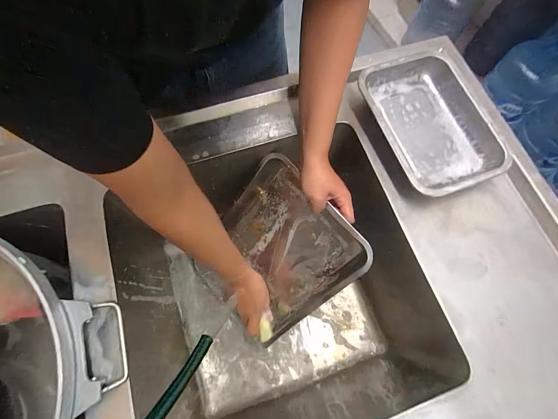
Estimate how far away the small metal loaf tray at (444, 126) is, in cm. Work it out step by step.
Endpoints: (400, 58), (469, 187)
Physical size: about 26.6 cm
Size in the image = sqrt((469 - 400)^2 + (187 - 58)^2) = 146 px
Focal length: about 280 px
Depth = focal length * physical size / size in the image = 280 * 26.6 / 146 = 51.0 cm
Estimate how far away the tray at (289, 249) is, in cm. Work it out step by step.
Endpoints: (264, 156), (356, 280)
Physical size: about 34.0 cm
Size in the image = sqrt((356 - 264)^2 + (280 - 156)^2) = 154 px
Depth = focal length * physical size / size in the image = 280 * 34.0 / 154 = 61.8 cm
